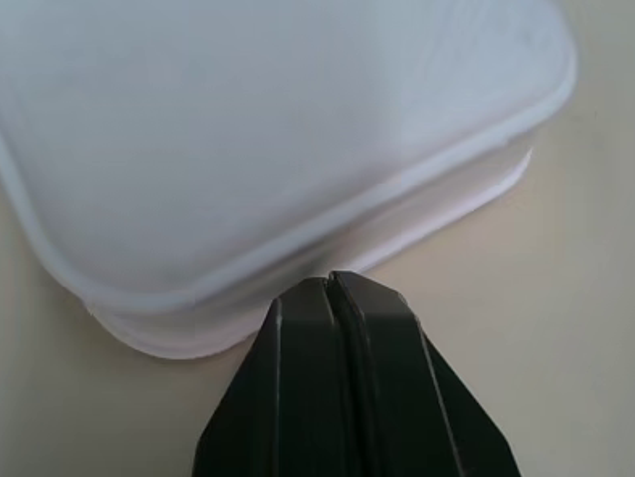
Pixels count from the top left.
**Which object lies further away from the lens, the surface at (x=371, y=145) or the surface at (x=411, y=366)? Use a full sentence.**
Measured from the camera, the farther of the surface at (x=371, y=145) and the surface at (x=411, y=366) is the surface at (x=371, y=145).

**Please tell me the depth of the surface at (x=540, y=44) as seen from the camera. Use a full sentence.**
The surface at (x=540, y=44) lies at roughly 9.7 centimetres from the camera.

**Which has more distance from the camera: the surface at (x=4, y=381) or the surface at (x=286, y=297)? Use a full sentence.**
Between the surface at (x=286, y=297) and the surface at (x=4, y=381), the object deeper in the scene is the surface at (x=4, y=381).

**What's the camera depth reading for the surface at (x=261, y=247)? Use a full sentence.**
From the viewpoint of this photo, the surface at (x=261, y=247) is 8.2 centimetres away.

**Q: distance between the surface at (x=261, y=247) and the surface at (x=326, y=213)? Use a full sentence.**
A straight line from the surface at (x=261, y=247) to the surface at (x=326, y=213) would be 1.0 centimetres long.

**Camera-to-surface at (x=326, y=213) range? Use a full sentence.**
The distance between the lens and the surface at (x=326, y=213) is 8.5 centimetres.

